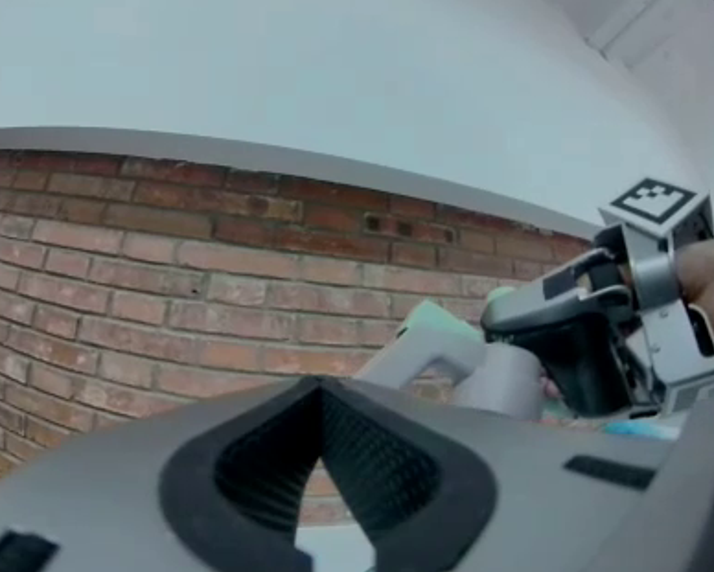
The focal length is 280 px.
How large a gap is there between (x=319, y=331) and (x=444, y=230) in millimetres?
367

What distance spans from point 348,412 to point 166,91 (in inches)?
21.85

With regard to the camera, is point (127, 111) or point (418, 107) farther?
point (418, 107)

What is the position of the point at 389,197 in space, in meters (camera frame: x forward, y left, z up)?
(0.600, -0.075, 0.196)

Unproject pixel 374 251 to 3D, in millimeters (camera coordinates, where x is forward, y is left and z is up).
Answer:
(573, -37, 72)

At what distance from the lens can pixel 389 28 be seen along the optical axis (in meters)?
0.52

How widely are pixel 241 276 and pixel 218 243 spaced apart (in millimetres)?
80

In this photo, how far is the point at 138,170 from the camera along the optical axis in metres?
0.43

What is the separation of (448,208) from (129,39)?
0.82 meters

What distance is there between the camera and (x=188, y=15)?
14.17 inches

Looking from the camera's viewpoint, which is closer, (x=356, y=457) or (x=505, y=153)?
(x=356, y=457)

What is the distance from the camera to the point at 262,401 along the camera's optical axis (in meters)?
0.09

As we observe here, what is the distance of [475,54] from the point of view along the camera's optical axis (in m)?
0.60

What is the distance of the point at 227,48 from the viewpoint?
1.251ft

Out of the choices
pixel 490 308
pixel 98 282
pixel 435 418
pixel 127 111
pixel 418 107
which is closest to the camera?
pixel 435 418

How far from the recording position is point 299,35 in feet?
1.42

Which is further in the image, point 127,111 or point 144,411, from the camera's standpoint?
point 144,411

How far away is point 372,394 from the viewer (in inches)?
4.00

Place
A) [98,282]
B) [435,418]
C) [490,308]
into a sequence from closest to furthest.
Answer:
[435,418] < [490,308] < [98,282]

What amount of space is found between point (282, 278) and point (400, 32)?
0.67 meters

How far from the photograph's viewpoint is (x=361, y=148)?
0.44m

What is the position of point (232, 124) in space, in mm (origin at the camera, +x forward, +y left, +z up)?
(371, 199, 261)

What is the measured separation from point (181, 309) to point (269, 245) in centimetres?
20.4
